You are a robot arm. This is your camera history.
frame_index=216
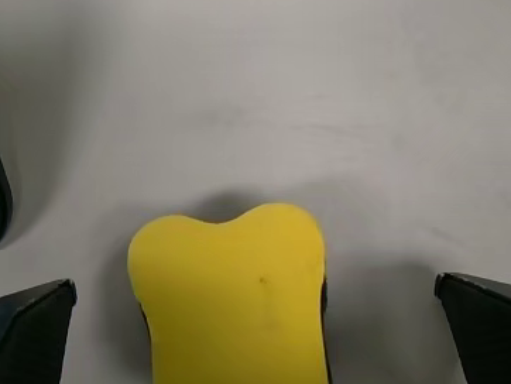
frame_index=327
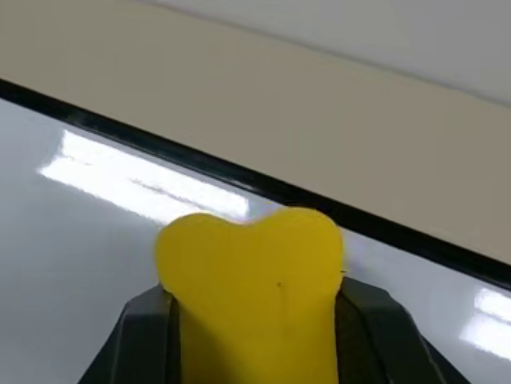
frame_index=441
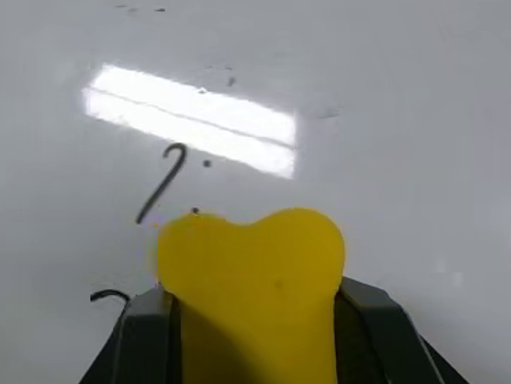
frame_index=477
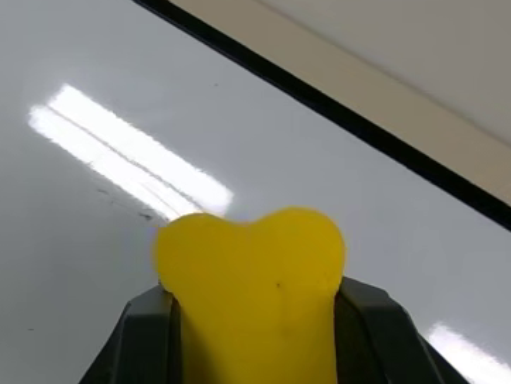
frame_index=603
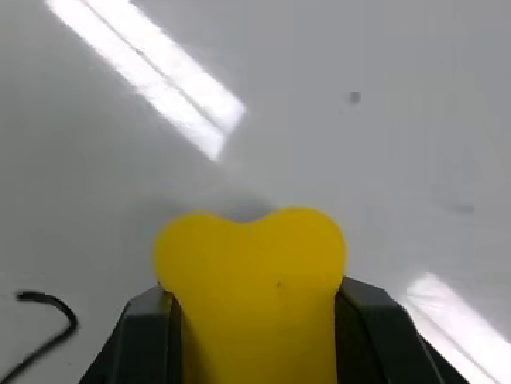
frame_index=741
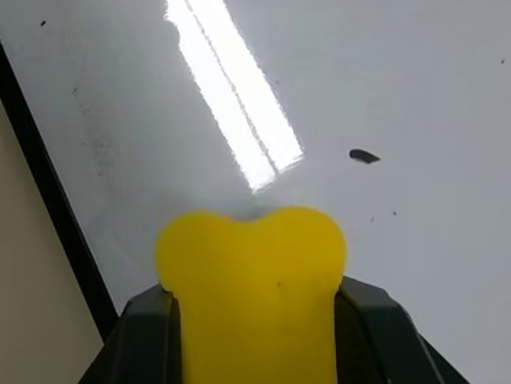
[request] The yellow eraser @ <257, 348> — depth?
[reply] 8.7 cm
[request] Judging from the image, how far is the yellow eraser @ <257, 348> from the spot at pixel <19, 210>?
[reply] 5.6 cm
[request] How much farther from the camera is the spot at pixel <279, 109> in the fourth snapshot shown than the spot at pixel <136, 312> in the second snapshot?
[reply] 4.9 cm
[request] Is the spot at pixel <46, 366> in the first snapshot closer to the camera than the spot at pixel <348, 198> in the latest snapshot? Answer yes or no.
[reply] yes
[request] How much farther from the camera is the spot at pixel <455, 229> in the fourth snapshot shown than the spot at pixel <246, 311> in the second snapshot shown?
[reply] 3.3 cm
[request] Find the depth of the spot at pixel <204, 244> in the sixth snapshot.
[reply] 8.8 cm
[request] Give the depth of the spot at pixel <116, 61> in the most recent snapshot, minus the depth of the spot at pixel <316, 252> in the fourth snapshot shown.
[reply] 2.5 cm
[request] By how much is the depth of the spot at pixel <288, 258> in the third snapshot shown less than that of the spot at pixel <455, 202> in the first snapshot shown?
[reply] 2.1 cm
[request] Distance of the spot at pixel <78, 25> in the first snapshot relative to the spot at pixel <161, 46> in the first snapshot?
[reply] 1.6 cm
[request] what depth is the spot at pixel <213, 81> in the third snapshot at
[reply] 19.1 cm
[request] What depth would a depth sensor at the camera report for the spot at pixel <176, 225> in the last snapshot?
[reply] 9.0 cm
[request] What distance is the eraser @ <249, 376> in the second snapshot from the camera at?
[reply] 8.6 cm
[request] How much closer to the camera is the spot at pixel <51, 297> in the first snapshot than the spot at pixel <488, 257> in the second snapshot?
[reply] 2.4 cm
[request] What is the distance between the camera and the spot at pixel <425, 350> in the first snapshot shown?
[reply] 11.1 cm
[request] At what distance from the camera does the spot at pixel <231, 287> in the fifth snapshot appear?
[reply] 8.8 cm
